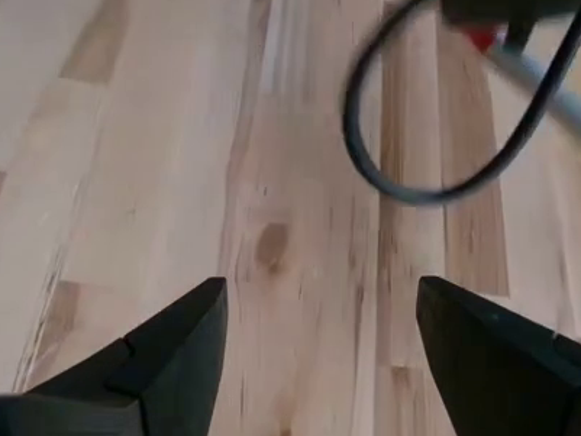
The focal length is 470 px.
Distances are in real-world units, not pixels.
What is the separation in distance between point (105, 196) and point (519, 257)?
264 mm

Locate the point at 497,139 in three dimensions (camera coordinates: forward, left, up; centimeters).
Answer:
(34.3, -15.1, 5.7)

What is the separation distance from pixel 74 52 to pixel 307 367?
0.245 metres

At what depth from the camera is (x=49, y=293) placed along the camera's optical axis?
24.4cm

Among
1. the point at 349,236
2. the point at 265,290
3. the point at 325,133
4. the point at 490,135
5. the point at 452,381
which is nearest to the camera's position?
the point at 452,381

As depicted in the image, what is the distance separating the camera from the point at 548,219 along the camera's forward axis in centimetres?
32.6

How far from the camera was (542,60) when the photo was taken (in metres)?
0.383

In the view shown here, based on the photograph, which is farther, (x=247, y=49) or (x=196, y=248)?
(x=247, y=49)

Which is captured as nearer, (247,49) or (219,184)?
(219,184)

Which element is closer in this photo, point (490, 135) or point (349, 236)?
point (349, 236)

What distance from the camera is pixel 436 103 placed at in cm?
34.4

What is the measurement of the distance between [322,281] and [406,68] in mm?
180

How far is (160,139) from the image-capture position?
289 millimetres

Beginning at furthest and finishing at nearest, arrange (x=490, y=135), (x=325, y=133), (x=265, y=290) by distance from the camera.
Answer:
(x=490, y=135) → (x=325, y=133) → (x=265, y=290)

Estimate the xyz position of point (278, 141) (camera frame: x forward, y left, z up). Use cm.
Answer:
(30.6, 0.8, 5.0)

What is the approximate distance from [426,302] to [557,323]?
0.807 feet

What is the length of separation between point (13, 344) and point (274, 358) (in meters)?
0.132

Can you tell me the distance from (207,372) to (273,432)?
17.5 cm

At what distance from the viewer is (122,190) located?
0.894 feet

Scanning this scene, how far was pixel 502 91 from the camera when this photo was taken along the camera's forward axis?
0.361 meters

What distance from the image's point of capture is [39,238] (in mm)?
253

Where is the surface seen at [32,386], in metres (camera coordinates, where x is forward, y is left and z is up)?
(0.227, 0.126, -0.082)

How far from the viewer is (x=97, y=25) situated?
0.312 metres
